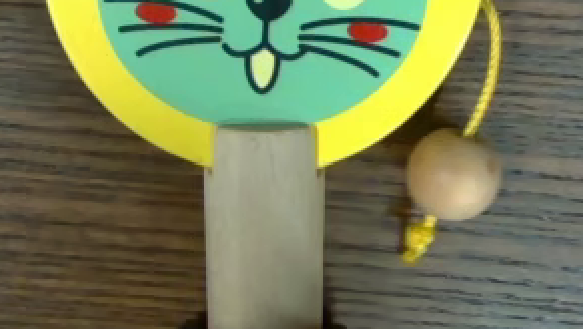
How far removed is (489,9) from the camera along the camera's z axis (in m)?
0.084

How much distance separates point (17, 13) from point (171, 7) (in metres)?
0.025

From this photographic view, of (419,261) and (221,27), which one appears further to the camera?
(419,261)

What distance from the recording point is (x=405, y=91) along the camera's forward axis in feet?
0.252

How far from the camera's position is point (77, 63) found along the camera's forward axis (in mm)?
74

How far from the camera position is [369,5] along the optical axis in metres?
0.073

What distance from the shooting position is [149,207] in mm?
93

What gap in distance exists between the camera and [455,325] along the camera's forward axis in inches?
4.01

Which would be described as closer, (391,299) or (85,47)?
(85,47)

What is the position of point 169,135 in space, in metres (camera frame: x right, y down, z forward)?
(-0.015, -0.004, 0.077)

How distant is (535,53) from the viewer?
88 millimetres

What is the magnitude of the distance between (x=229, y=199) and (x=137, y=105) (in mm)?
16

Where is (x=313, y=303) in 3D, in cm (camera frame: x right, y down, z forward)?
(0.3, 1.7, 8.4)

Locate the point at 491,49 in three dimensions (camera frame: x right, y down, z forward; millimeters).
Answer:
(26, -15, 86)

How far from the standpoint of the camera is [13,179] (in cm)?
9.0

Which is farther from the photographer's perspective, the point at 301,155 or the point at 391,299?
the point at 391,299

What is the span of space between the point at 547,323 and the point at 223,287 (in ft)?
0.173

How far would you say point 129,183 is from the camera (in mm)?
91

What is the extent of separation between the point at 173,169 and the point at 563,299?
62 millimetres

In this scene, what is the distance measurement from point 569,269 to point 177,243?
58 mm
